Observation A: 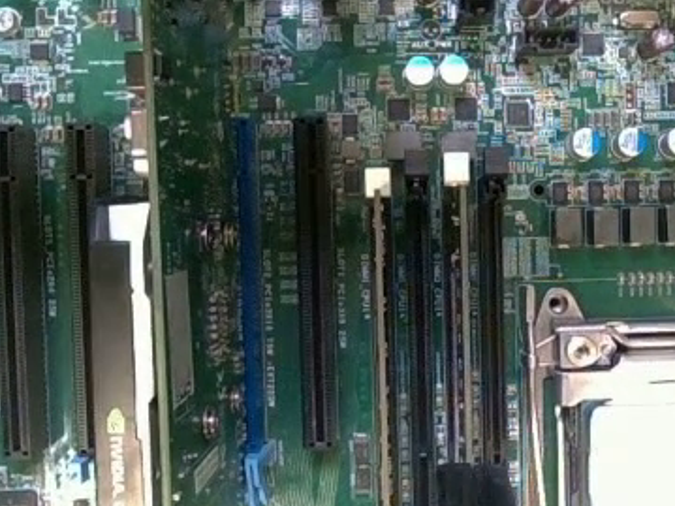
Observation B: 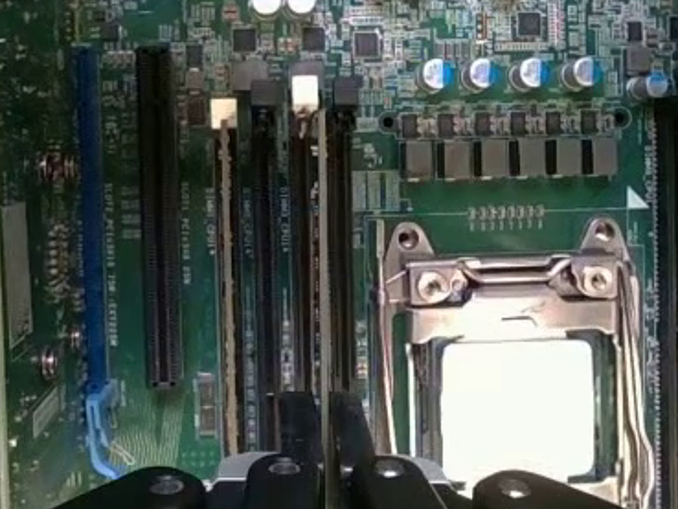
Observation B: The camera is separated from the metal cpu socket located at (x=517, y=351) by 20.5 centimeters.
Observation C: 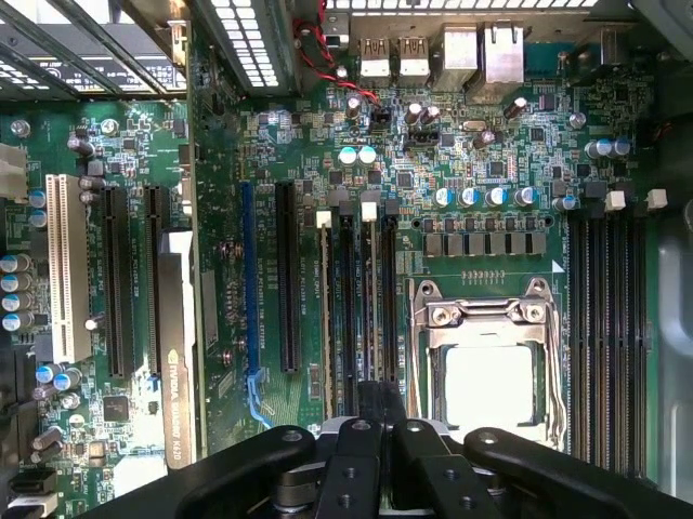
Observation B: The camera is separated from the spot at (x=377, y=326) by 20.3 centimeters.
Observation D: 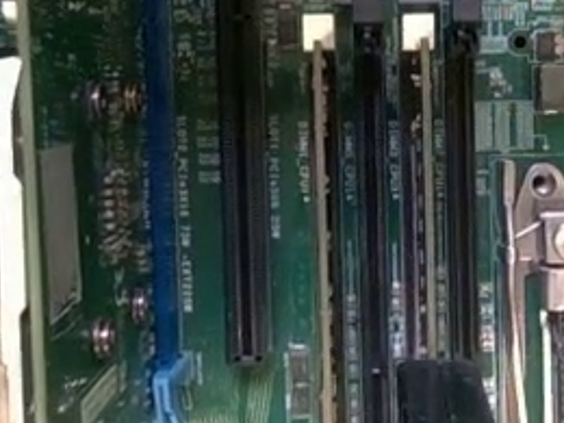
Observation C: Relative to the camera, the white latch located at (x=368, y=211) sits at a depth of 19.0 centimeters.
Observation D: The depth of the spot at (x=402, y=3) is 18.3 centimeters.
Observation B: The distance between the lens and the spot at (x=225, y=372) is 19.8 centimeters.
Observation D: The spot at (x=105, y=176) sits 15.8 centimeters from the camera.
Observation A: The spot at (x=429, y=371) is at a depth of 20.5 centimeters.
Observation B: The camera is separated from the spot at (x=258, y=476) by 10.9 centimeters.
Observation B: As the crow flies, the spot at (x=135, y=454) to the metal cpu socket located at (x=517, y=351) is 10.8 centimeters.
